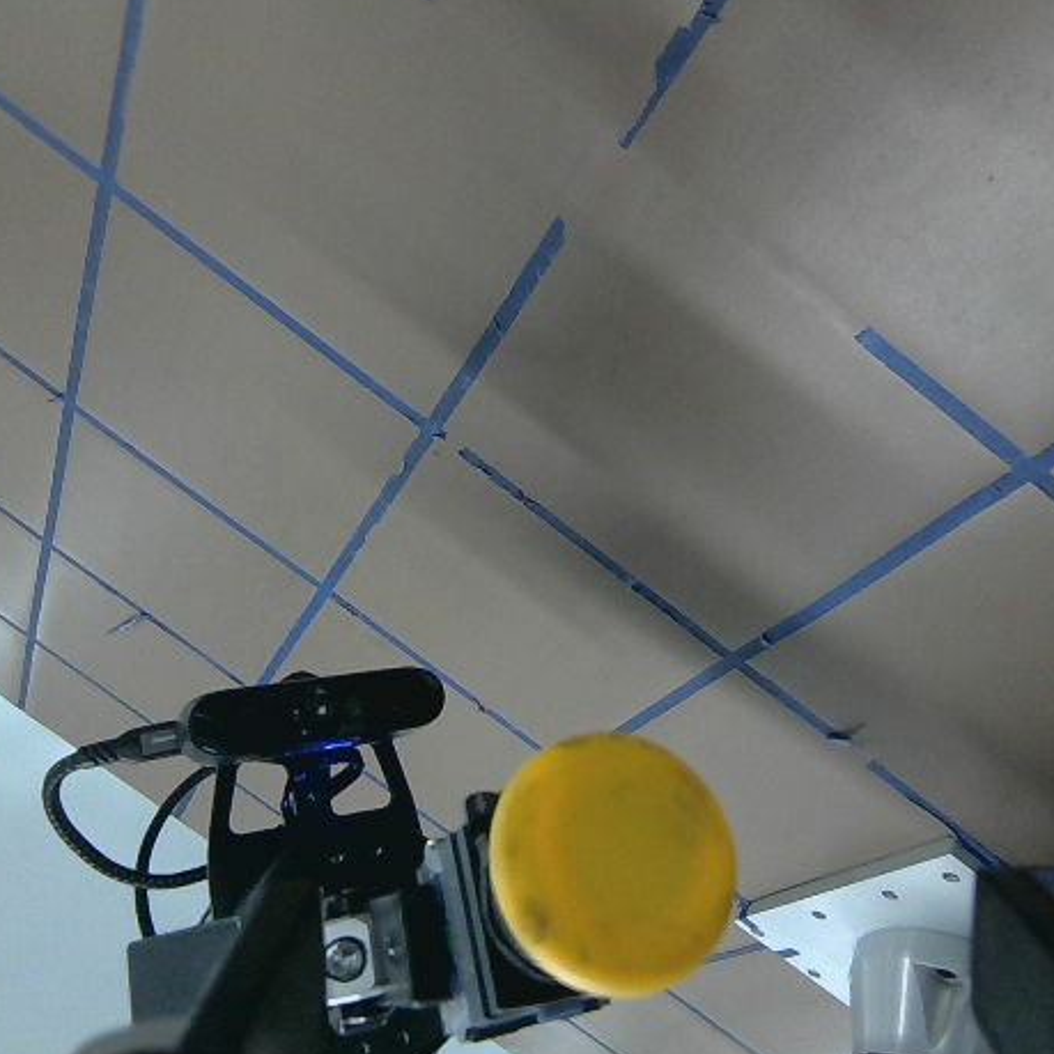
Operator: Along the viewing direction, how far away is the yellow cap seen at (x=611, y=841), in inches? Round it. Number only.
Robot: 7
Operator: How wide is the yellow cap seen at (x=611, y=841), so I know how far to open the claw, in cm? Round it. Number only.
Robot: 4
